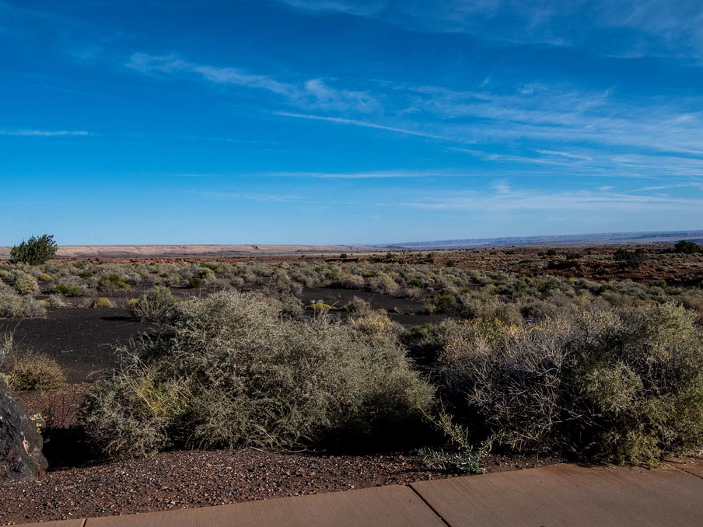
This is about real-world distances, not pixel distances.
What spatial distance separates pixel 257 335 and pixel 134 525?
2.72 m

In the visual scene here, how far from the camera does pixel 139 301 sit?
1818cm

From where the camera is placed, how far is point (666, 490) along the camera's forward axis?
4600 mm

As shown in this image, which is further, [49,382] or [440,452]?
[49,382]

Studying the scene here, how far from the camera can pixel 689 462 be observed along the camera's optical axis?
5.22 metres

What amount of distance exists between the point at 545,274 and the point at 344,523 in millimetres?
42594

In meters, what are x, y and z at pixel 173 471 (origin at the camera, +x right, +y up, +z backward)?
(-1.60, -1.86, -5.23)

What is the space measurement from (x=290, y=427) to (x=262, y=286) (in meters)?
26.0

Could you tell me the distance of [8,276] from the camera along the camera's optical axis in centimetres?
3287

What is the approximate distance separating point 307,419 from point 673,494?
3.32 meters

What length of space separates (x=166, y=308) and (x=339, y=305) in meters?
8.52

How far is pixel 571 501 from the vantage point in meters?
4.41

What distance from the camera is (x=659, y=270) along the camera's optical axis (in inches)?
1799

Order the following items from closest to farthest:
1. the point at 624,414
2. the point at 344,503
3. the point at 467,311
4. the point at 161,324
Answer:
the point at 344,503, the point at 624,414, the point at 161,324, the point at 467,311

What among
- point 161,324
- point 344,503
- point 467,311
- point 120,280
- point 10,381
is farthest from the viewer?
point 120,280

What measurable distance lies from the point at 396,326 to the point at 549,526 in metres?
10.9

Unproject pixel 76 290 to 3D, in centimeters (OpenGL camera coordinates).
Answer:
(-1205, -118, -2569)

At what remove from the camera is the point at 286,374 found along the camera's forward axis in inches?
243

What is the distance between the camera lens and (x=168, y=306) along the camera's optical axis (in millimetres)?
16776

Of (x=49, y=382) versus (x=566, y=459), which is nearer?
(x=566, y=459)

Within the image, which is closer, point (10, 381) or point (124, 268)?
point (10, 381)

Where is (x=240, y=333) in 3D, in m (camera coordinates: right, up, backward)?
(-1.25, -0.78, -6.58)

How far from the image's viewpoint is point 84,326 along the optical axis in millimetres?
15917
